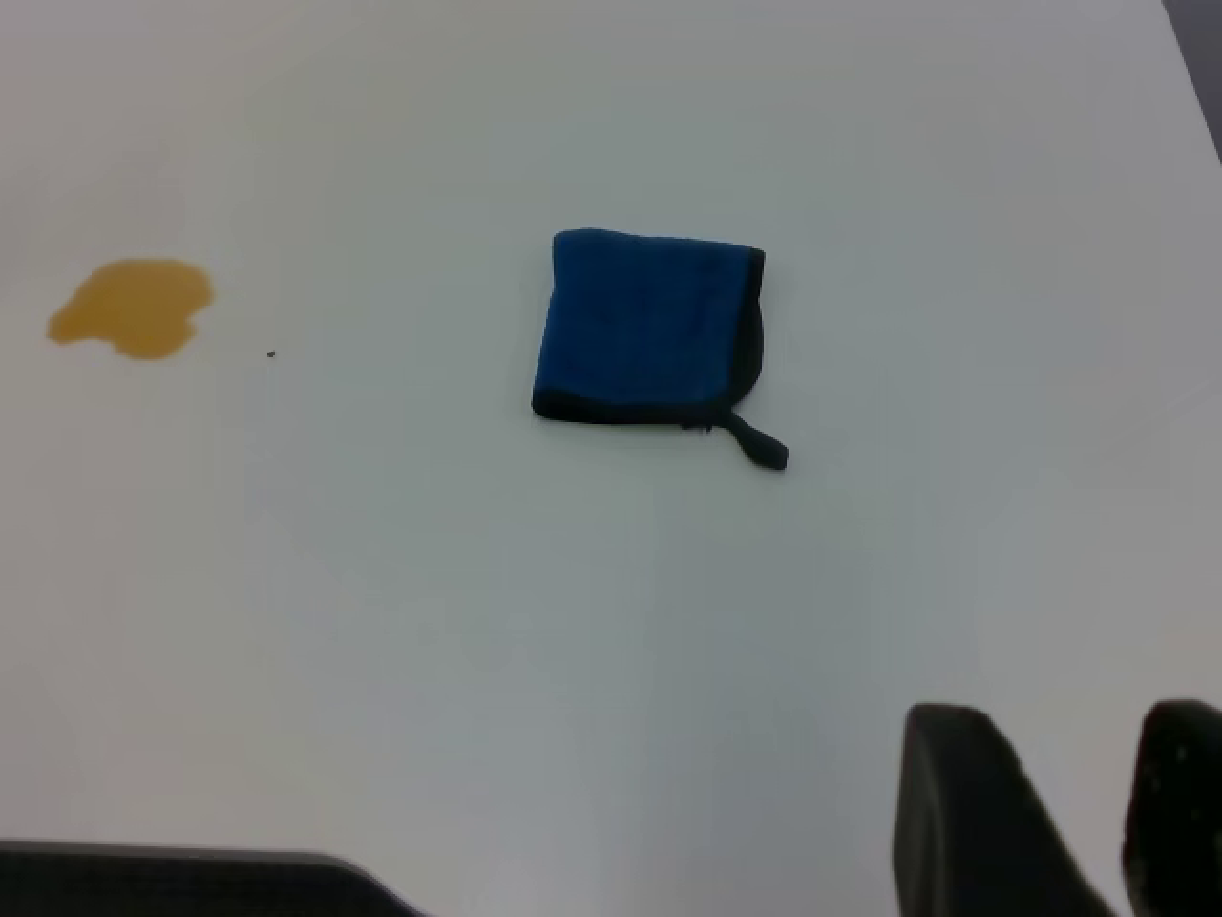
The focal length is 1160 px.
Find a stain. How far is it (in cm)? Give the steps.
Location: (138, 304)
Endpoints: (60, 309), (199, 309)
Size in pixels = 199 − 60 = 139 px
Physical size ≈ 7.0 cm
Distance from the camera = focal length × physical size ÷ size in pixels = 1160 × 7.0 ÷ 139 = 58.4 cm
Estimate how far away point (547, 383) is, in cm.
55.5
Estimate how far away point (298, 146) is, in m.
0.660
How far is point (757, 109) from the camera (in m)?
0.679
